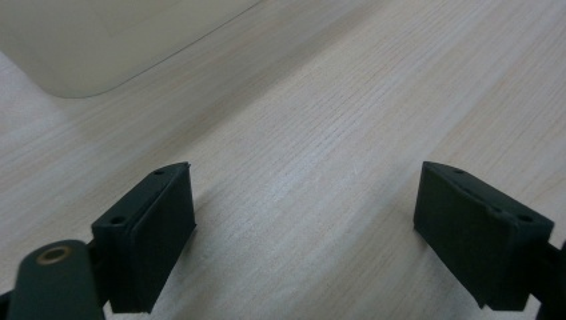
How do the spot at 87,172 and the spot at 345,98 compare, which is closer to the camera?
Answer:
the spot at 87,172
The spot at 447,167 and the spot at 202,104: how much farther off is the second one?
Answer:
approx. 46 mm
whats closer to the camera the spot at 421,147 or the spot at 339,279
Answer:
the spot at 339,279
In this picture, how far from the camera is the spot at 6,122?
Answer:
approx. 126 mm
